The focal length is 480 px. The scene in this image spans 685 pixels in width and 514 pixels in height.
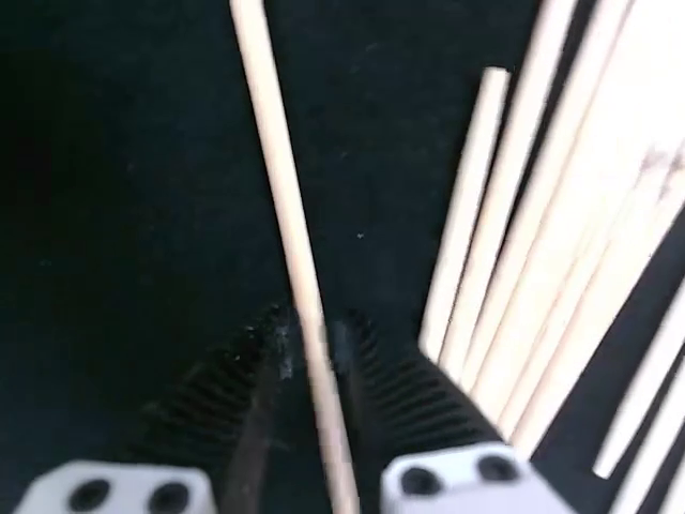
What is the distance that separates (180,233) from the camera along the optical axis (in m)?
0.112

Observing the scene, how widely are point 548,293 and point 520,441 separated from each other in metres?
0.045

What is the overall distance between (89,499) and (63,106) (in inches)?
3.03

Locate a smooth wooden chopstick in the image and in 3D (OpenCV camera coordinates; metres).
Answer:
(270, 161), at (-0.014, -0.020, 0.107)

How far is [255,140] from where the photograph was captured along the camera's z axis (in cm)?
10.6

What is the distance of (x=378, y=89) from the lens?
101 millimetres

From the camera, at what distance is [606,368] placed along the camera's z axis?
12.6 cm

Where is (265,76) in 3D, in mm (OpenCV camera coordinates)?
(-15, -36, 101)

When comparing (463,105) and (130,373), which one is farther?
(130,373)

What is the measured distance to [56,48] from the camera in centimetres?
9.9

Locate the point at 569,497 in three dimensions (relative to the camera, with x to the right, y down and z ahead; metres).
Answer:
(0.068, 0.072, 0.142)

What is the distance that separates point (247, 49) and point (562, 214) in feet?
0.260

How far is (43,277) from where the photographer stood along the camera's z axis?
0.117m

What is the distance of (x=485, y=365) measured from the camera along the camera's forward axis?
12.9 cm

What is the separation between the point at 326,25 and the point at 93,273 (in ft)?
0.254

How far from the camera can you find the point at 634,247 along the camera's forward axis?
0.381 ft
